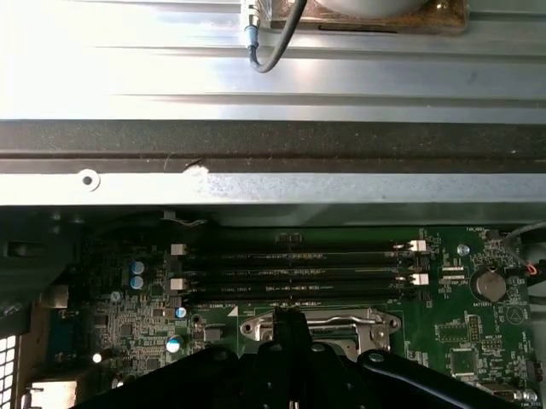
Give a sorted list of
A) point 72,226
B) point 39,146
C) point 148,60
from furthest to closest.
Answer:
point 148,60, point 72,226, point 39,146

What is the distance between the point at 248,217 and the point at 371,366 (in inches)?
4.68

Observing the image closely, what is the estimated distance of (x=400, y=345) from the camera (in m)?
0.221

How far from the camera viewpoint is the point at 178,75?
265mm

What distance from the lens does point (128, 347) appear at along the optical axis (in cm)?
21.1

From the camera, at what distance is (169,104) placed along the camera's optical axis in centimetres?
26.1

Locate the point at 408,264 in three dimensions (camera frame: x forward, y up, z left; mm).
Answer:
(219, -35, -89)

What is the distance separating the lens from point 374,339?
0.214m

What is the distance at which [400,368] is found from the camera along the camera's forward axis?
101 mm

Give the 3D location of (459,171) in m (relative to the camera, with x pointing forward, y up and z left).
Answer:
(0.079, 0.009, -0.044)

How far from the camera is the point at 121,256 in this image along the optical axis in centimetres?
21.9

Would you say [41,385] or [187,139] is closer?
[187,139]

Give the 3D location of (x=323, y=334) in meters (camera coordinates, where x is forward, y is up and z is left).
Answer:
(0.216, -0.079, -0.034)

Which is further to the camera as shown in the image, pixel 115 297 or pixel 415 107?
pixel 415 107

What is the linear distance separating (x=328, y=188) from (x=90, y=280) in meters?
0.196

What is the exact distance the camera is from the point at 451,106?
0.897ft

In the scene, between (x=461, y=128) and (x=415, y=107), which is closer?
(x=461, y=128)

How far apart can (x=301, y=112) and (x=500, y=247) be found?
174mm

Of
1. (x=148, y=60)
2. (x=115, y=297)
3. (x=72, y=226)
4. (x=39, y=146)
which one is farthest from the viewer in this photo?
(x=148, y=60)

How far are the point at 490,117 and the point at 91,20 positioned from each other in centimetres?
33.3

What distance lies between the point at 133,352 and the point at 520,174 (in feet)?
0.718

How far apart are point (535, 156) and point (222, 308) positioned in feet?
0.603

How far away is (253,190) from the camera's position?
0.075 meters
